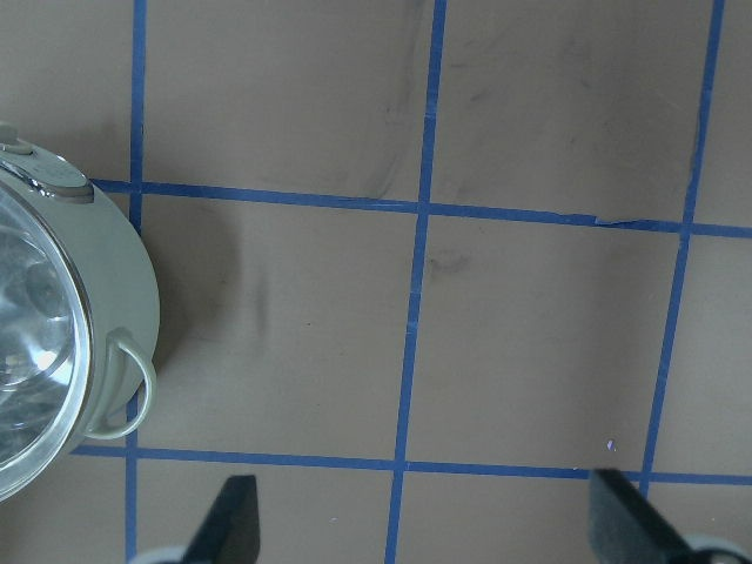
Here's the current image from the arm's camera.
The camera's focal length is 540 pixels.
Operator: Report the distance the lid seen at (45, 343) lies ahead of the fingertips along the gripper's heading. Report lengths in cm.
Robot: 27.5 cm
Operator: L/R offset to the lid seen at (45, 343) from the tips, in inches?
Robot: left 11.0 in
